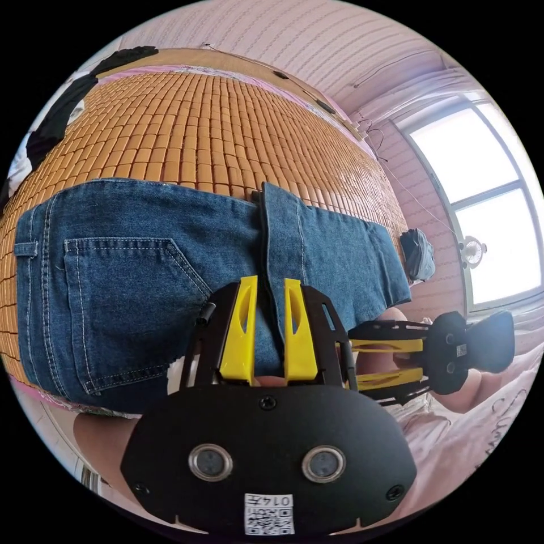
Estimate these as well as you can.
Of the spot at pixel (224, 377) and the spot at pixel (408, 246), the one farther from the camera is the spot at pixel (408, 246).
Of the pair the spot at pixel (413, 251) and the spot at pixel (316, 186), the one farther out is the spot at pixel (413, 251).
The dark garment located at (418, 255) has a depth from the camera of 0.543m.
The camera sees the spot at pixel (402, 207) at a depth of 1.264m.
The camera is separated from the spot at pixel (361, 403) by 0.043m.
